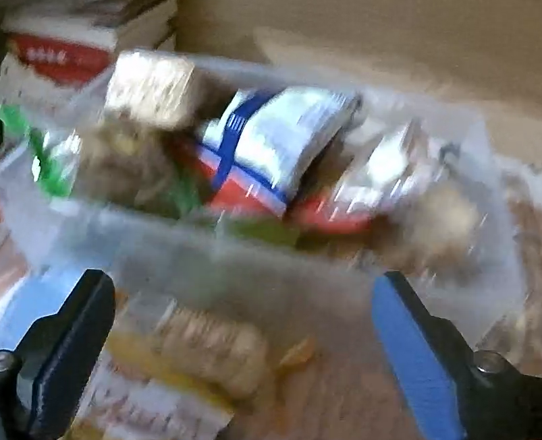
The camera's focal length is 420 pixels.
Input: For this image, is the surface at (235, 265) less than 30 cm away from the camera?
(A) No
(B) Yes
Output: (B) Yes
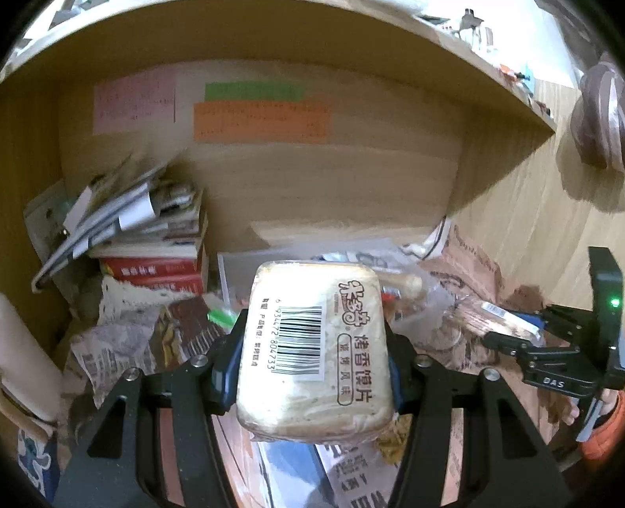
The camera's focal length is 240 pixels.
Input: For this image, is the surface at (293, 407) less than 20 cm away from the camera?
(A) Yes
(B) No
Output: (A) Yes
